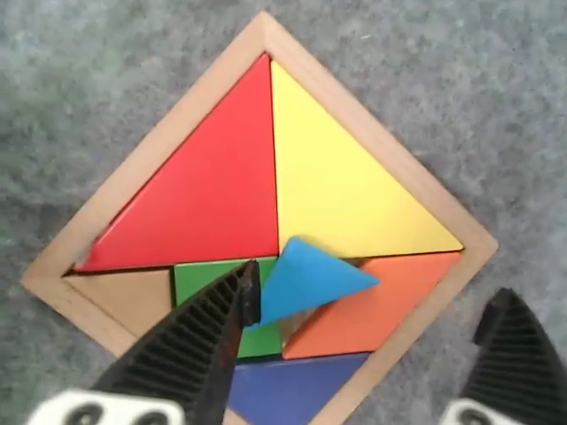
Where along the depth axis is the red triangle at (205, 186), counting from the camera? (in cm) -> 13.3 cm
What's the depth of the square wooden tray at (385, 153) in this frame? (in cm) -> 14.1 cm
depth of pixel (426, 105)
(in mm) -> 152 mm
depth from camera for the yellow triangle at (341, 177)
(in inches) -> 5.5 in
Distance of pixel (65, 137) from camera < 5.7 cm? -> no
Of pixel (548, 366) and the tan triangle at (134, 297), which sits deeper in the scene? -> the tan triangle at (134, 297)
